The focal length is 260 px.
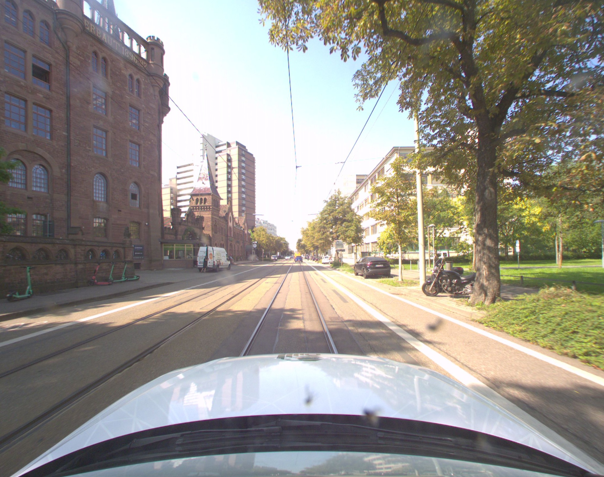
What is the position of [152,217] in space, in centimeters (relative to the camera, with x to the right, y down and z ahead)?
(-1506, -202, 2635)

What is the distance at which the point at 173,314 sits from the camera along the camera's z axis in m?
6.90

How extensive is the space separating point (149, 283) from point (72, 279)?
360 centimetres

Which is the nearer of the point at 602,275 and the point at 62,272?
the point at 62,272

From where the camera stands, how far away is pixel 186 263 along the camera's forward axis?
2864cm

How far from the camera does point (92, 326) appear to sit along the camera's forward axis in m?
5.78

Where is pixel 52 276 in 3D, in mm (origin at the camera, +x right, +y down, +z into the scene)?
(-10629, 1610, 10914)

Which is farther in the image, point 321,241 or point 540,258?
point 321,241

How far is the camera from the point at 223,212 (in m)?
54.8

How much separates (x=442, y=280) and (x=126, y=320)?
9.79 metres

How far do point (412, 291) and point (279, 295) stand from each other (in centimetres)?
566

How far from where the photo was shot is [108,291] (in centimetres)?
1161

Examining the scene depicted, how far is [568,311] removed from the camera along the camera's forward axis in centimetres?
483

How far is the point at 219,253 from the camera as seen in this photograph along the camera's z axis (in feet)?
91.3

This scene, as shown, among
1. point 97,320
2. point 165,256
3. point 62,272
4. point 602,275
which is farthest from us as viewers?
point 165,256

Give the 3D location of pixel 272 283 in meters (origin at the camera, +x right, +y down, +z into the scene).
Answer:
(-1.69, 2.55, 14.72)

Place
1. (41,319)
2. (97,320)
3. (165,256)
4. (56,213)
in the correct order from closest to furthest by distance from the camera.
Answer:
(97,320) < (41,319) < (56,213) < (165,256)

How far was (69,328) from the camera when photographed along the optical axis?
18.7 feet

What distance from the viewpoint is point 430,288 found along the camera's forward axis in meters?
9.61

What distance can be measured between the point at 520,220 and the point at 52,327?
3419 centimetres

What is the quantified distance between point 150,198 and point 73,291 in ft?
56.3

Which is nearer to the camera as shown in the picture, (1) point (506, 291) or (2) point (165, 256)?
(1) point (506, 291)

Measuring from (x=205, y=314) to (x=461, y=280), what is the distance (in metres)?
8.26
